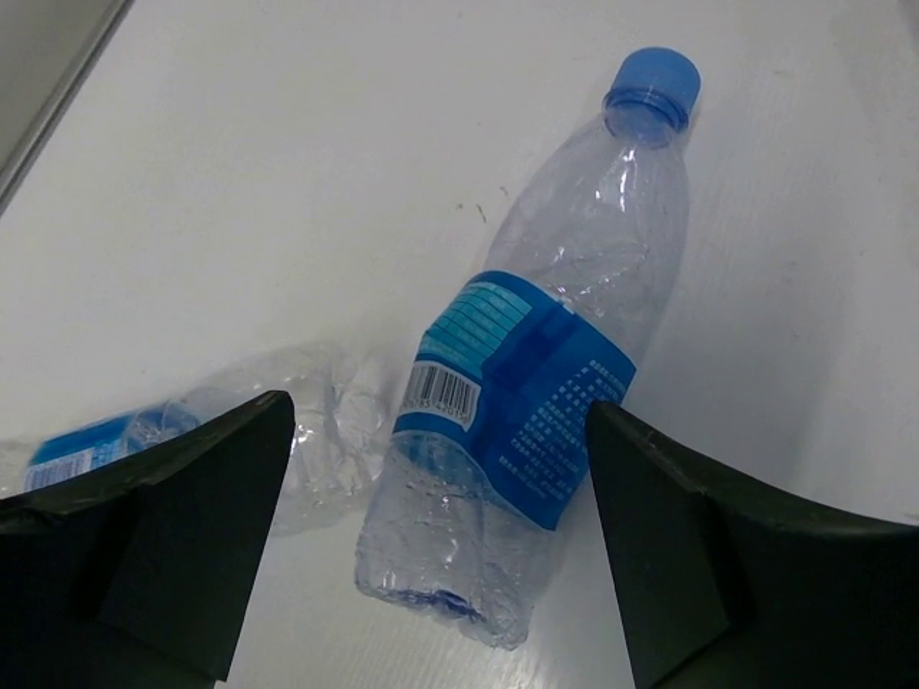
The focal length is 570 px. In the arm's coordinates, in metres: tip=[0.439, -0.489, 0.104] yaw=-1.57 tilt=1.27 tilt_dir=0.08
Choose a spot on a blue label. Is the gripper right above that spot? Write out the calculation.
Blue label: at (511, 366)
Spot straight below the gripper: (448, 422)
Error right in the picture ≈ 0.016 m
Error up in the picture ≈ 0.021 m
Picture right, in the arm's axes = (cos(yaw), sin(yaw)) = (cos(-1.57), sin(-1.57)) = (0.001, -1.000)
Picture up, in the arm's axes = (-sin(yaw), cos(yaw)) = (1.000, 0.001)
Move = error right · picture right + error up · picture up = 0.016 · (0.001, -1.000) + 0.021 · (1.000, 0.001) = (0.021, -0.016) m
Target = tip + move = (0.439, -0.489) + (0.021, -0.016) = (0.460, -0.505) m
Distance to move = √(0.021² + (-0.016)²) = 0.026 m
Lined up (within 0.02 m)? 0.026 ≥ 0.02, so no
